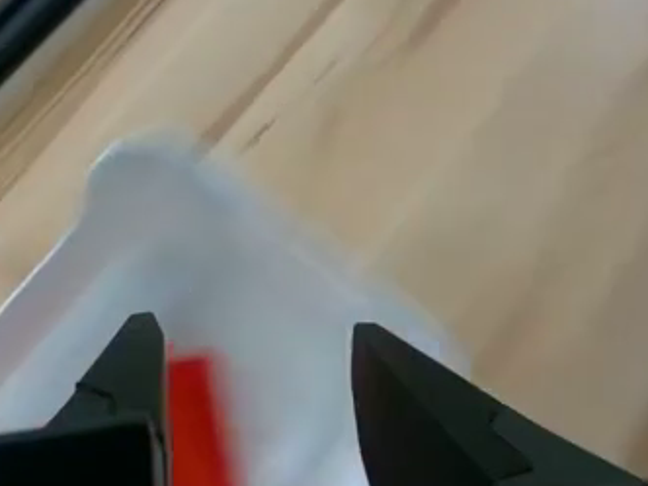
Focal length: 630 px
Query: What depth would a depth sensor at the camera report for the surface at <203, 71>? [m] Leave out the unit.
Result: 0.288
Query: How far is the surface at <203, 71> away from the surface at <262, 121>? [m] Leave out the unit.
Result: 0.036
Query: From the surface at <508, 102>, how far is the surface at <406, 147>? [m] Leave out the unit.
Result: 0.055
Query: How far does the camera sit from the surface at <262, 121>? [m] Leave out the unit.
Result: 0.287
Query: Along the viewing direction, how far away is the surface at <508, 102>? [m] Leave out the unit.
Result: 0.309
Query: Does the surface at <41, 69> sit beyond the 0.2 m mark from the camera? (Y/N)
Result: Y
Query: What's the depth to the surface at <406, 147>? [m] Leave out the unit.
Result: 0.296
Query: Give the depth of the surface at <629, 451> relative to the camera. [m] Leave out the unit.
Result: 0.283
